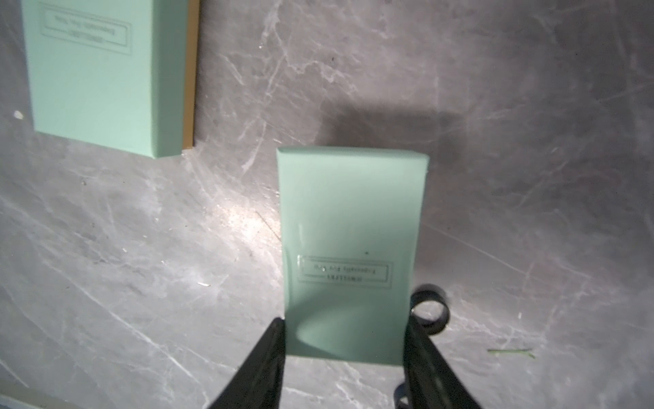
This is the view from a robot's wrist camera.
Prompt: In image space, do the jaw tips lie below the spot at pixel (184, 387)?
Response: no

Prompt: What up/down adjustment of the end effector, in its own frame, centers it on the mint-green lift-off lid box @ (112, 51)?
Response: up: 3.8 inches

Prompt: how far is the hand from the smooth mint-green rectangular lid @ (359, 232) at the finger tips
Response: 1.8 inches

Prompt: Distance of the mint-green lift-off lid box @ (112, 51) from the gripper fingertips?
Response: 5.2 inches

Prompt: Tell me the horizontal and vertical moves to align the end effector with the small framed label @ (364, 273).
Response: right: 0.4 inches / up: 1.2 inches

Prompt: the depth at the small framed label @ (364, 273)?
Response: 3.2 inches

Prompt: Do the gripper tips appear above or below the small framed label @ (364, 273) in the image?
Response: below

